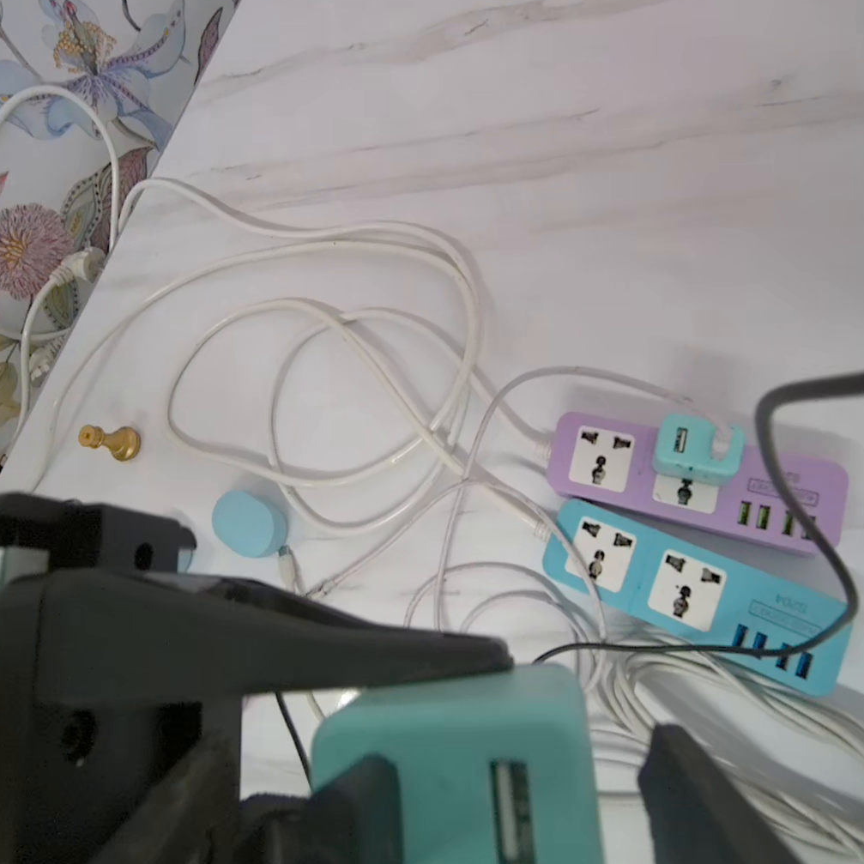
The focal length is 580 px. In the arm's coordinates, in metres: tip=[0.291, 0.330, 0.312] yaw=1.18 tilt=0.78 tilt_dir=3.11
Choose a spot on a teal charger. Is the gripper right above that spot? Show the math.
Teal charger: pixel (486, 748)
Spot straight below the gripper: (430, 773)
Error right in the image ≈ 0.009 m
Error up in the image ≈ 0.005 m
Image right, in the arm's axes = (cos(yaw), sin(yaw)) = (cos(1.18), sin(1.18)) = (0.381, 0.925)
Image up, in the arm's axes = (-sin(yaw), cos(yaw)) = (-0.925, 0.381)
Move = error right × image right + error up × image up = 0.009 × (0.381, 0.925) + 0.005 × (-0.925, 0.381) = (-0.001, 0.010) m
Target = tip + move = (0.291, 0.330) + (-0.001, 0.010) = (0.290, 0.340) m
Distance to move = √((-0.001)² + 0.010²) = 0.010 m
Lined up (within 0.02 m)? 0.010 < 0.02, so yes
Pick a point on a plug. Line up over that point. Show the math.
Plug: pixel (693, 455)
Spot straight below the gripper: (430, 773)
Error right in the image ≈ 0.069 m
Error up in the image ≈ 0.098 m
Image right, in the arm's axes = (cos(yaw), sin(yaw)) = (cos(1.18), sin(1.18)) = (0.381, 0.925)
Image up, in the arm's axes = (-sin(yaw), cos(yaw)) = (-0.925, 0.381)
Move = error right × image right + error up × image up = 0.069 × (0.381, 0.925) + 0.098 × (-0.925, 0.381) = (-0.064, 0.101) m
Target = tip + move = (0.291, 0.330) + (-0.064, 0.101) = (0.227, 0.431) m
Distance to move = √((-0.064)² + 0.101²) = 0.120 m
Lined up before moving (within 0.02 m)? 0.120 ≥ 0.02, so no
